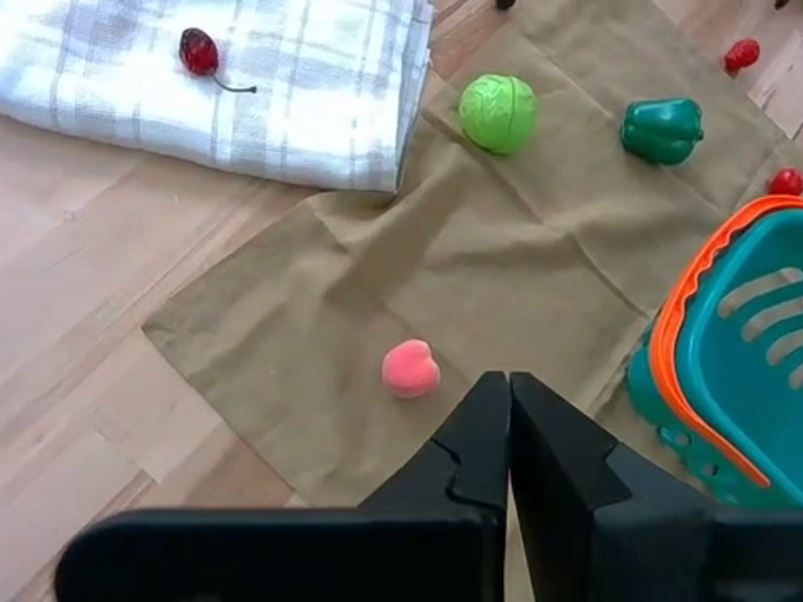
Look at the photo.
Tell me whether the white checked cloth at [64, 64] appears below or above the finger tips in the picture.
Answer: Above.
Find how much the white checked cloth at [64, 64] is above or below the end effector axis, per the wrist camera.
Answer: Up: 3.1 inches.
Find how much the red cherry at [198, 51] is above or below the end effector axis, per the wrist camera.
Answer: Up: 3.4 inches.
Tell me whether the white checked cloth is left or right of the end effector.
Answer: Left.
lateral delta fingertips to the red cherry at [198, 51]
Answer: Left: 6.2 inches.
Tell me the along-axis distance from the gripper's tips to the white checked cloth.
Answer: Approximately 8.2 inches.
